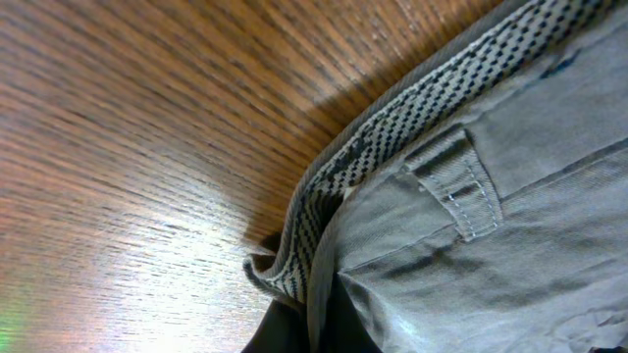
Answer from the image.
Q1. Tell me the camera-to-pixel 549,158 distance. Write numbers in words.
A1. seventy-six millimetres

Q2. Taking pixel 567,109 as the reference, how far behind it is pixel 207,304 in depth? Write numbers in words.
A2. thirty-two millimetres

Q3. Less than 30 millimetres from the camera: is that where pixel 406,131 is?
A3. no

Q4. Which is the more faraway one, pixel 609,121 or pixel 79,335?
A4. pixel 79,335

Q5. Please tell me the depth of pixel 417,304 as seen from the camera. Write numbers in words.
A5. one hundred fourteen millimetres

